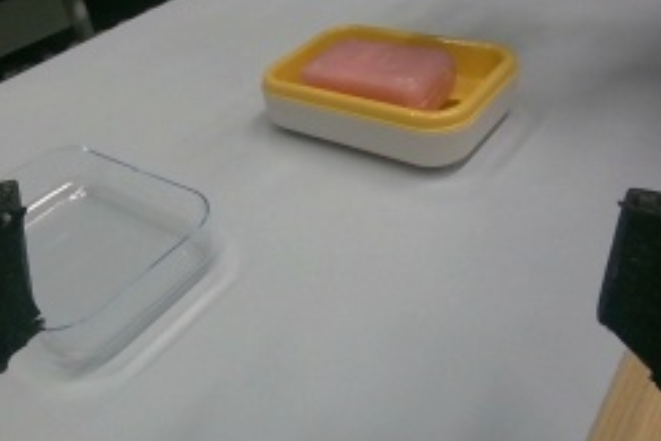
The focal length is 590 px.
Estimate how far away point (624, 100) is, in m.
0.331
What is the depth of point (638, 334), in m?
0.085
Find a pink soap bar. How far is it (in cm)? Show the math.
Position in the image: (401, 73)
Edge pixels: (312, 59), (452, 82)
Apparent size = sqrt((452 - 312)**2 + (82 - 59)**2) = 142 px
True size ~ 8.1 cm
Distance from the camera = focal length * true size / apparent size = 590 * 8.1 / 142 = 33.7 cm
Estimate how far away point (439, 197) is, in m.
0.289
